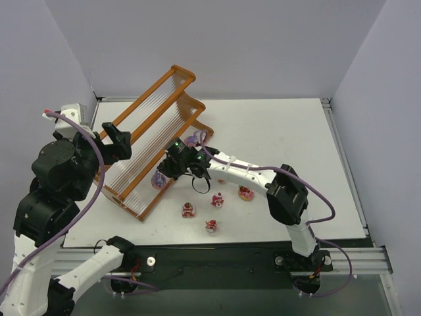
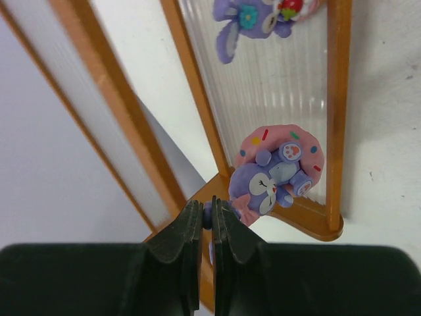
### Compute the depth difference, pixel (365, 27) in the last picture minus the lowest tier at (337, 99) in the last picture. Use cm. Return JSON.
{"estimate_cm": -2.6}

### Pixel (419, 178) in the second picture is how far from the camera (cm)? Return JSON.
{"estimate_cm": 20.5}

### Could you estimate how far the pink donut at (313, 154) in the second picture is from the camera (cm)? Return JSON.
{"estimate_cm": 16.9}

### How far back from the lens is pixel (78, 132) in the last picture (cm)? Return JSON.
{"estimate_cm": 49.0}

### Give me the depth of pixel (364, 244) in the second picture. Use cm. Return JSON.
{"estimate_cm": 30.4}

